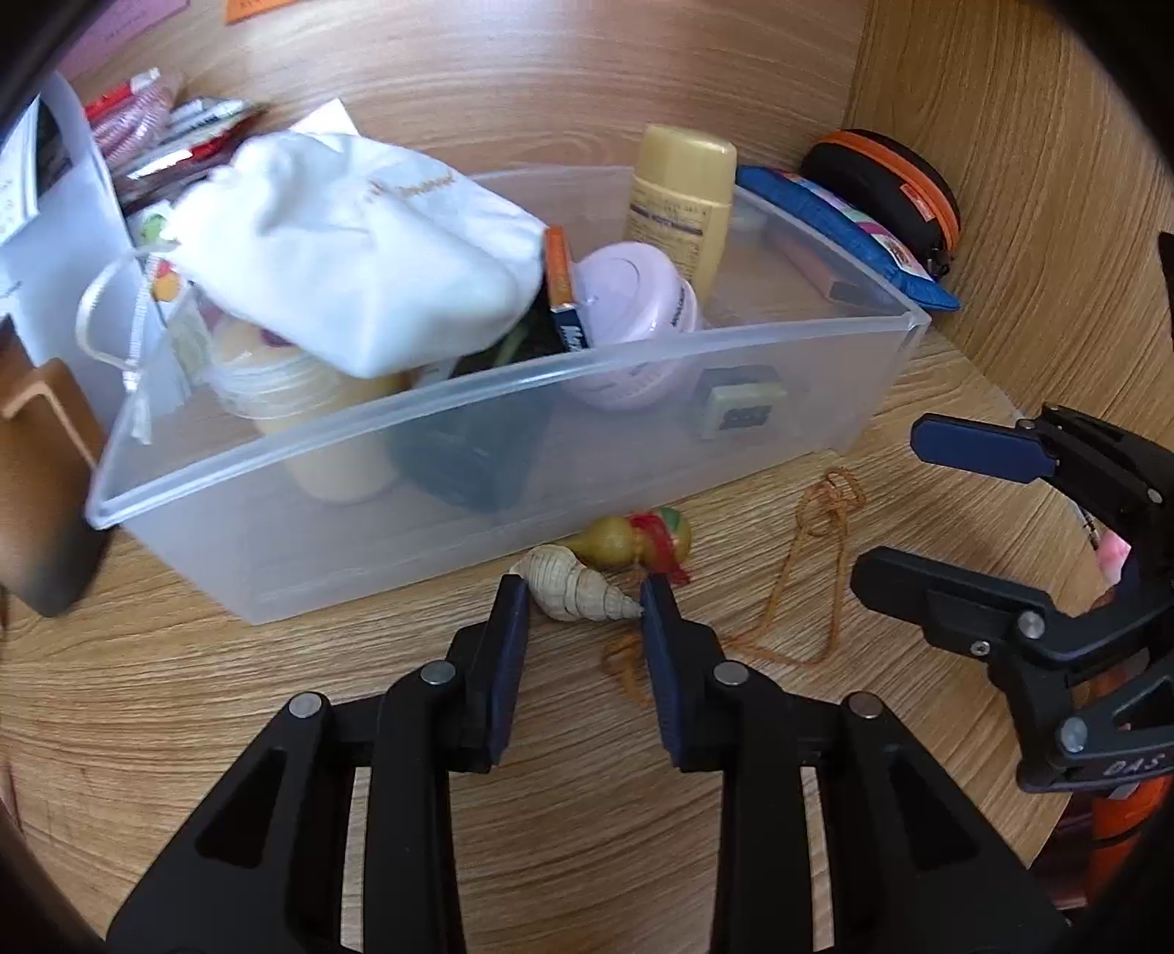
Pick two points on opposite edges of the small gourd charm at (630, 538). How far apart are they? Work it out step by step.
Actual span ≈ 3.4 cm
Edges: (581, 530), (690, 549)
Span in pixels = √((690 − 581)² + (549 − 530)²) = 111 px
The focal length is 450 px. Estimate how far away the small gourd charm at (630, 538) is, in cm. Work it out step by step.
Depth = focal length × actual span / span in pixels = 450 × 3.4 / 111 = 13.8 cm
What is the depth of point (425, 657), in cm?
11.7
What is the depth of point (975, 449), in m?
0.115
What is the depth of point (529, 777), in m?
0.099
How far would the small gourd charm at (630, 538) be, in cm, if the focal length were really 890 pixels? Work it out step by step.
Depth = focal length × actual span / span in pixels = 890 × 3.4 / 111 = 27.3 cm
